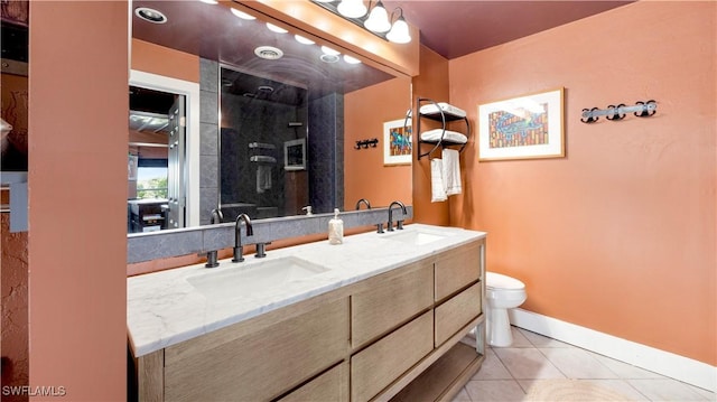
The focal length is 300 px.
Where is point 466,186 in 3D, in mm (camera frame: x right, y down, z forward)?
(979, -132, 2715)

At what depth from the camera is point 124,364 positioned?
588 millimetres

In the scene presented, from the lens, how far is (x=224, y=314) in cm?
77

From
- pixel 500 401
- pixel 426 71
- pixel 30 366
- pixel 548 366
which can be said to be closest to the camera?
pixel 30 366

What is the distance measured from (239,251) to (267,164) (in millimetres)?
459

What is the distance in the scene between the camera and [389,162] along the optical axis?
2.18 metres

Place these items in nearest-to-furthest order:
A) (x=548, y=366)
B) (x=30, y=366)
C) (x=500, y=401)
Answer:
(x=30, y=366), (x=500, y=401), (x=548, y=366)

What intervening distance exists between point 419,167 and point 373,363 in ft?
5.28

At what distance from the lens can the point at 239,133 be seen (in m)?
1.39

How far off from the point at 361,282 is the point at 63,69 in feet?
3.08

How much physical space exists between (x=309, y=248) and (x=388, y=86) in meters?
1.33

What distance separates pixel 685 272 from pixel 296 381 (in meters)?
2.30

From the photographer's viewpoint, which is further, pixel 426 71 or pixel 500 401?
pixel 426 71

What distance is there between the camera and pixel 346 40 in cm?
175

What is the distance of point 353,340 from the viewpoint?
1.06 m

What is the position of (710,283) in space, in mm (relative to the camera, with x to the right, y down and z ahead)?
(2001, 471, 1702)

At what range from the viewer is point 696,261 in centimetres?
174

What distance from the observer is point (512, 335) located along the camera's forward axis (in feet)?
7.70

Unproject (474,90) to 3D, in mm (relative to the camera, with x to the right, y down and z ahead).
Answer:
(1015, -971, 2623)

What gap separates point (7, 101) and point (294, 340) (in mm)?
985

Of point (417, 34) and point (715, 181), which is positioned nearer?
point (715, 181)

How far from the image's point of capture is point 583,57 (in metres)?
2.11

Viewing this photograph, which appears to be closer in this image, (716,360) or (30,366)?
(30,366)
